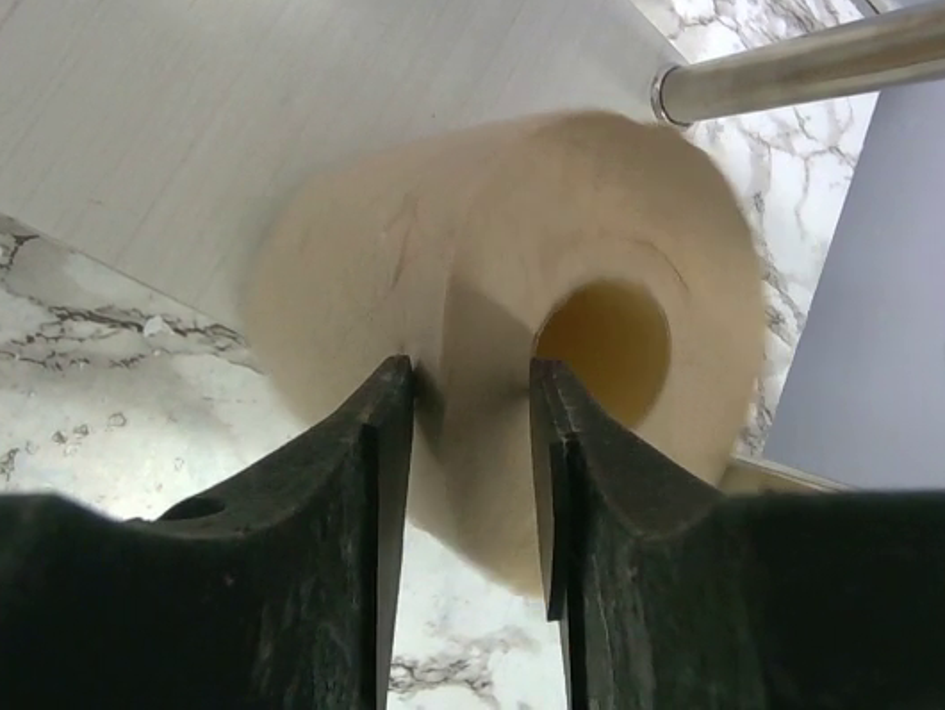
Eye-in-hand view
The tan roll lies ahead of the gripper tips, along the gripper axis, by 2.4 centimetres.
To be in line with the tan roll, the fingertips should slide 2.4 centimetres to the right.
